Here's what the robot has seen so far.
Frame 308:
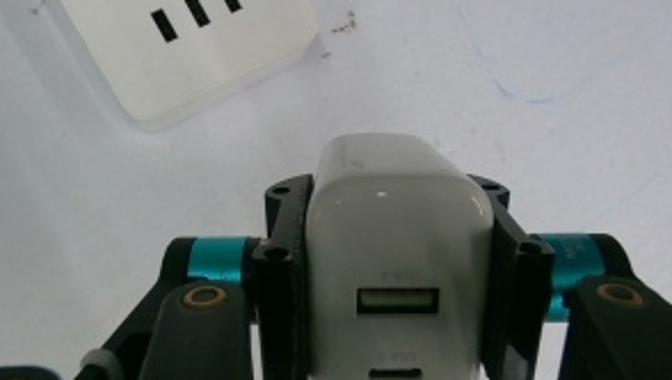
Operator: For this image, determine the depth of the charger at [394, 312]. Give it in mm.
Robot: 89
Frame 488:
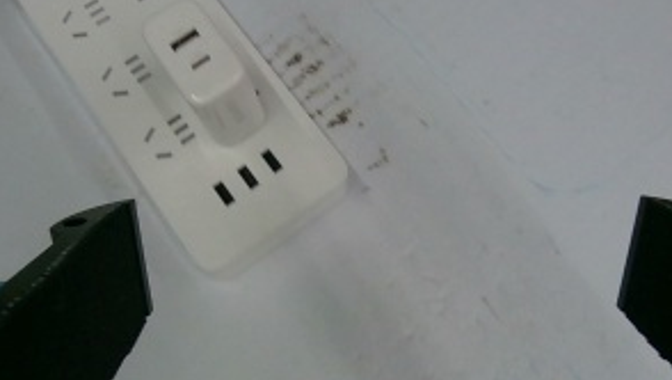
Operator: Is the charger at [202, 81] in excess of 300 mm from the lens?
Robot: No
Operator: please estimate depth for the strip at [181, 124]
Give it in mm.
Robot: 248
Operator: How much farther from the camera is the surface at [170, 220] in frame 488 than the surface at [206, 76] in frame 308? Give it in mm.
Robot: 37
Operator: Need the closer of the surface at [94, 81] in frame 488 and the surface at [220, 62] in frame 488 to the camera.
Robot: surface at [220, 62] in frame 488
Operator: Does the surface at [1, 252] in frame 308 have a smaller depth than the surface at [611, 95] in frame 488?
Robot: Yes
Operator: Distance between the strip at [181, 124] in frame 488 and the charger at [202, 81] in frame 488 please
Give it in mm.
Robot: 39
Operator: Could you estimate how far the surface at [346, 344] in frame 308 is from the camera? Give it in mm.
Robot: 90
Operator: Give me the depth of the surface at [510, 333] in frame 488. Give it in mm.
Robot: 247
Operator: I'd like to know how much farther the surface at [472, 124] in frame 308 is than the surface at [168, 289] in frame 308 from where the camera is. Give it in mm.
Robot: 174
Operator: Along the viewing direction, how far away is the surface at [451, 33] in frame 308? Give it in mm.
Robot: 257
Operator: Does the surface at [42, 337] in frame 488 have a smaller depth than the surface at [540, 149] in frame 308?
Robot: Yes
